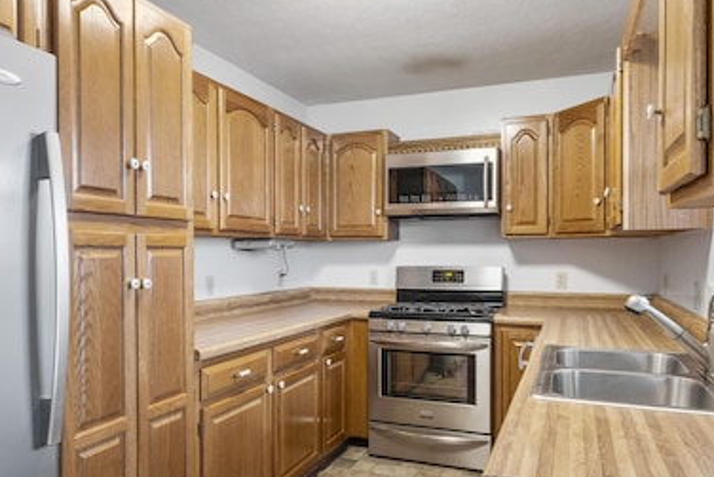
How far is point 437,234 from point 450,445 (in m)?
1.50

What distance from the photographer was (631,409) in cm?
125

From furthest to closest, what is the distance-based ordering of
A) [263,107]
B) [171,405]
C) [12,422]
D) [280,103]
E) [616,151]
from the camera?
[280,103] > [263,107] > [616,151] > [171,405] > [12,422]

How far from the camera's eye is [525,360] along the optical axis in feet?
9.13

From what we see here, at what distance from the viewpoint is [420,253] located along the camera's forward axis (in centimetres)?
389

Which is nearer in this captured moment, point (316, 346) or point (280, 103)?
point (316, 346)

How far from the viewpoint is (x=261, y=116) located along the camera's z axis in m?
3.02

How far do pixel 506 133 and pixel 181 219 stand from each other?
222cm

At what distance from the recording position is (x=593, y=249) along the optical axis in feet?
11.4

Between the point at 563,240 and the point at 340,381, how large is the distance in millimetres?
1764

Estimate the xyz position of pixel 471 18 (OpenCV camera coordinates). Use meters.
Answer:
(0.57, -1.08, 2.62)

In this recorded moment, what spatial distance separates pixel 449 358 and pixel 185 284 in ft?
5.62

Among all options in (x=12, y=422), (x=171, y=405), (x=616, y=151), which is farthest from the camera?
(x=616, y=151)

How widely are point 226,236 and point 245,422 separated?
1144 millimetres

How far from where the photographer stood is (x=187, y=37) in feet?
6.46

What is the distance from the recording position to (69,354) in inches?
54.9

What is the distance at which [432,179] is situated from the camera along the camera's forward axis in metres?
3.49

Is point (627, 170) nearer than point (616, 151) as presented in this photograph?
Yes

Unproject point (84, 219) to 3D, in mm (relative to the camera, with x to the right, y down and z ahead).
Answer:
(-789, -52, 1529)

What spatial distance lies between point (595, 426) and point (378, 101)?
3274mm

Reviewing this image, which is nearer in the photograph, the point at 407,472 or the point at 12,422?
the point at 12,422

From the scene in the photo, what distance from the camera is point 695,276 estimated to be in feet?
7.51

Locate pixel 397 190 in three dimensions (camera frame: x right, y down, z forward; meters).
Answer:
(0.28, -0.32, 3.57)
